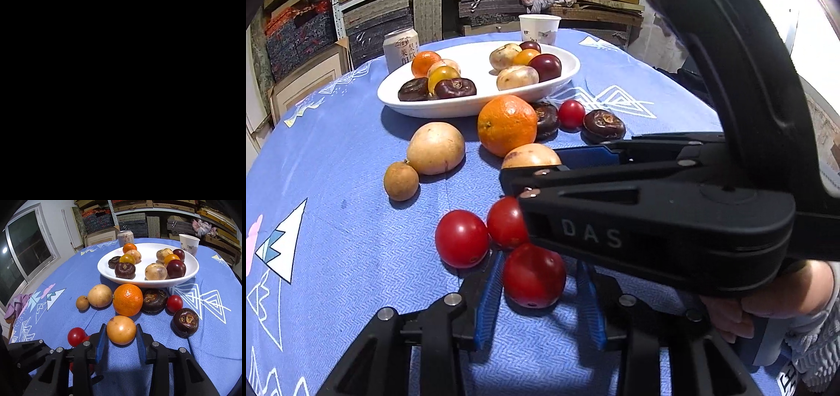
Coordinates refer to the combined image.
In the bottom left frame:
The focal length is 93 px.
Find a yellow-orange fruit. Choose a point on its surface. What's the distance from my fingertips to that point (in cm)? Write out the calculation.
Where the fingertips would meet: pixel (122, 328), depth: about 12.9 cm
Yellow-orange fruit: pixel (121, 329), depth: about 10.3 cm
Ahead = object depth - fingertip depth = 10.3 - 12.9 = -2.6 cm
Right of the fingertips: about -0.1 cm
Down from the fingertips: about -0.6 cm
Distance = sqrt(ahead^2 + right^2 + down^2) = sqrt((-2.6)^2 + (-0.1)^2 + (-0.6)^2) = 2.7 cm
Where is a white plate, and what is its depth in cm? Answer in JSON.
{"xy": [141, 282], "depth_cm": 12.7}
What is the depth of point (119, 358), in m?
0.105
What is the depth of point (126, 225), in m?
0.964
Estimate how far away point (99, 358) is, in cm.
7.0
